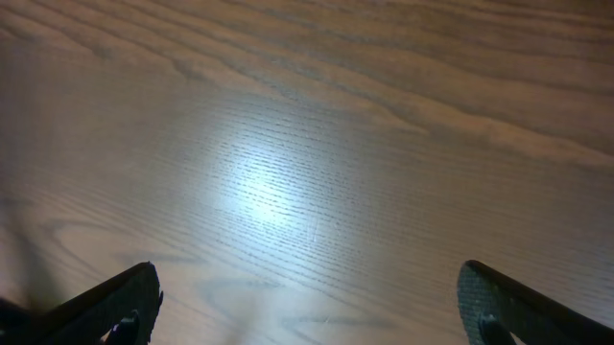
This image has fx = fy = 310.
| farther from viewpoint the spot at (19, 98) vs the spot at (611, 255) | the spot at (19, 98) |
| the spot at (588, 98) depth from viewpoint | 19.2 centimeters |
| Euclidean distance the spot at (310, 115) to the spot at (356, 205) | 8.3 centimeters |
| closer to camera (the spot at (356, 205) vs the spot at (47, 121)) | the spot at (356, 205) |
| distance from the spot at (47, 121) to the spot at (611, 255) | 49.8 centimeters |
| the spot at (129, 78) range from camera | 26.9 centimeters |
